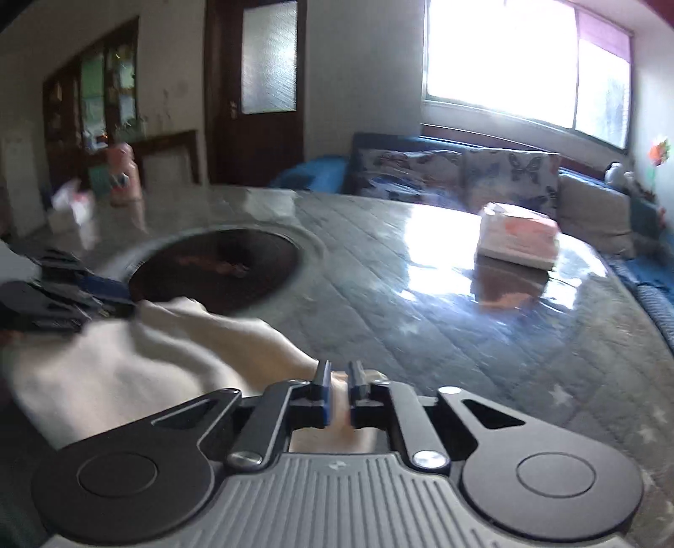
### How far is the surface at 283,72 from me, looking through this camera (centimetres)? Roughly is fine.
The surface at 283,72 sits about 202 centimetres away.

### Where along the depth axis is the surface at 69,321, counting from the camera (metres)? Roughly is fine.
Estimated at 0.18 metres.

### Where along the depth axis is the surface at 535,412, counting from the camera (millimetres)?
The camera is 180 millimetres from the surface at 535,412.

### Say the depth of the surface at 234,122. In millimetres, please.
2218 millimetres or so.

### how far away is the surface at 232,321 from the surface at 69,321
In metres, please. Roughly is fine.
Approximately 0.15 metres.

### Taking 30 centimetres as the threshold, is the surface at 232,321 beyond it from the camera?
no

